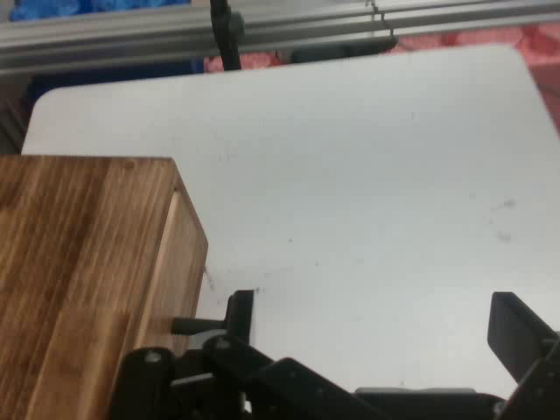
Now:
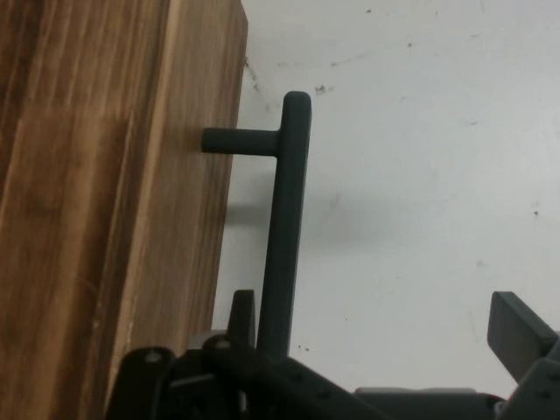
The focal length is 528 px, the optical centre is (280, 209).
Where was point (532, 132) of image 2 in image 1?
[396, 324]
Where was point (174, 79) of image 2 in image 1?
[159, 287]
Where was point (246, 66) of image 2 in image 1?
[205, 272]
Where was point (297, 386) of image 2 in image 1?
on the gripper
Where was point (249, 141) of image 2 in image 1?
[204, 326]
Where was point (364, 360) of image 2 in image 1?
out of view
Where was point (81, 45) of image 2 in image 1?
[105, 267]
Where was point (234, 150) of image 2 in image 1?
[193, 332]
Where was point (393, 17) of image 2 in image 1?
[305, 244]
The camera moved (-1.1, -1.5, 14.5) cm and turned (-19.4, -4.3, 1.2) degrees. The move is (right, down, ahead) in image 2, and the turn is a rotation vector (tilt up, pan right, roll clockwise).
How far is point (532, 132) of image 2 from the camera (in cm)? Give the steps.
Match in image 1: (396, 324)
Lens distortion: small
Corrected for the turn = (396, 324) rotated by (19.4, 4.3, -1.2) degrees = (437, 141)
Shift in x = 437 - 532 = -95 px
Pixels from centre = 437 - 280 = 157 px
Depth = (focal length * move right - pixels from centre * move ahead) / shift = (528 * (-1.1) - 157 * 14.5) / (-95) = (-580.8 - 2276.5) / (-95) = -2857.3 / (-95) = 30.1 cm
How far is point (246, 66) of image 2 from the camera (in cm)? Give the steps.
Match in image 1: (205, 272)
Lens distortion: small
Corrected for the turn = (205, 272) rotated by (19.4, 4.3, -1.2) degrees = (244, 92)
Shift in y = 92 - 66 = 26 px
Pixels from centre = 92 - 209 = -117 px
Depth = (focal length * move down - pixels from centre * move ahead) / shift = (528 * (-1.5) - (-117) * 14.5) / 26 = (-792 - (-1696.5)) / 26 = 904.5 / 26 = 34.8 cm
